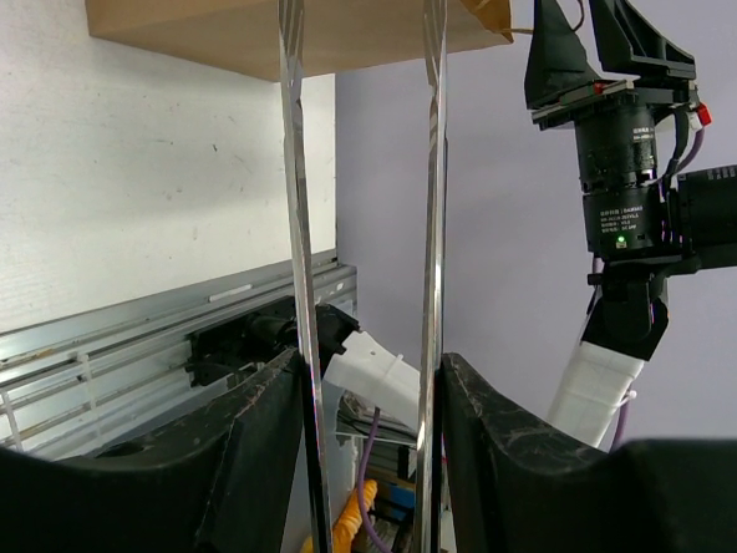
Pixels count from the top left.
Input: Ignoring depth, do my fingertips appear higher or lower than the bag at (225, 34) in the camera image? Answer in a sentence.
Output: In the camera image, the fingertips appear lower than the bag at (225, 34).
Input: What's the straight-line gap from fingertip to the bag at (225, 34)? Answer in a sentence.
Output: The bag at (225, 34) sits 394mm from the gripper's fingertips.
